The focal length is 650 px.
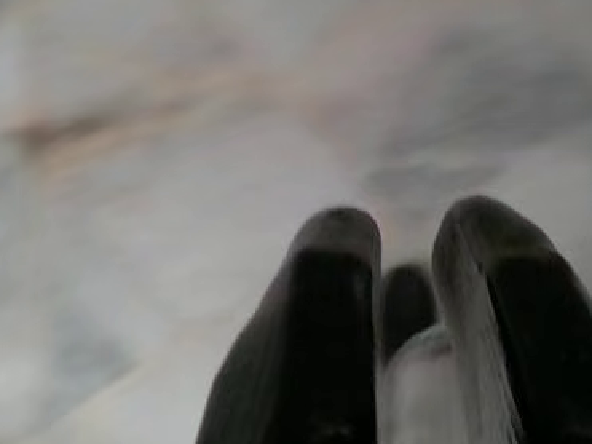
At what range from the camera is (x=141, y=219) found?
761mm

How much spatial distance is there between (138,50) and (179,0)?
0.079 meters

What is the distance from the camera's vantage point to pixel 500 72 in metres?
0.752

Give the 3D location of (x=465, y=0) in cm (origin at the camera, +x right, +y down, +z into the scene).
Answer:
(20.6, -27.0, 76.4)

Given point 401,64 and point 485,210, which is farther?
point 401,64

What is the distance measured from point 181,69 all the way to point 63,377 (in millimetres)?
372

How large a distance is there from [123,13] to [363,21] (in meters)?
0.294

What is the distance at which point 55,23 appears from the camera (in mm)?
819

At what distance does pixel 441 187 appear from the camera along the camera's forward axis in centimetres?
72.2

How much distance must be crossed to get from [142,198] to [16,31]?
0.276m

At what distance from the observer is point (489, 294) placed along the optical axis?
6.9cm

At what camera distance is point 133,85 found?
797 millimetres

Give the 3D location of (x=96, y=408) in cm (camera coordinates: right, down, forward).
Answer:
(-20.9, 19.6, 72.3)

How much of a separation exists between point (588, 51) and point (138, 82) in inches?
21.58

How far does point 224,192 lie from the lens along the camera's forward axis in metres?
0.750

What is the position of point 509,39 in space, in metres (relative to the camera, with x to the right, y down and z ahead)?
(0.259, -0.222, 0.756)

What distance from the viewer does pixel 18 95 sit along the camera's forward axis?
82.3cm

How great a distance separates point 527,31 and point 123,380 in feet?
2.007

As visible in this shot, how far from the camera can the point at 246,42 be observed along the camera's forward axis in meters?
0.782
